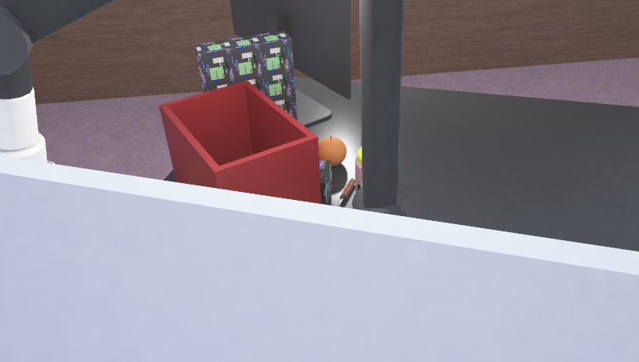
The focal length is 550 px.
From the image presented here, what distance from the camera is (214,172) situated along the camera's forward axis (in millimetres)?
914

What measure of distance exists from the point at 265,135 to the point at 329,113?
14.66 inches

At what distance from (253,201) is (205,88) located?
34.31 inches

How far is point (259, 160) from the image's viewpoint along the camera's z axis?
951 mm

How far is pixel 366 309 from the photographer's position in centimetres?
37.6

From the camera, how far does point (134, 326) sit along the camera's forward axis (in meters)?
0.473

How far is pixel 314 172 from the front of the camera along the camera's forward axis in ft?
3.383

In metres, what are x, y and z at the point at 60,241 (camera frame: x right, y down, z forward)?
(-0.204, 0.048, 0.434)

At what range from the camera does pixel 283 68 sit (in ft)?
4.020

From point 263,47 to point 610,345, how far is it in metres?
0.979

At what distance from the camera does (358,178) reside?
1.106 metres

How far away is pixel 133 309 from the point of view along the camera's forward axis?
1.502 ft

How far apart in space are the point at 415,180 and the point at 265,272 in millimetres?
910

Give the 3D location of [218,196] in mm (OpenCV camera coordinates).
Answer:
(-68, 10, 373)

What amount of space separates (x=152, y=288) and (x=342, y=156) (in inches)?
34.84

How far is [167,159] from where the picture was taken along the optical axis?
2819mm

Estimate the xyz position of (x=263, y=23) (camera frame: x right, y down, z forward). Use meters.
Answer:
(-0.150, -0.424, 1.490)

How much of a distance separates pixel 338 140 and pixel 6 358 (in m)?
0.849
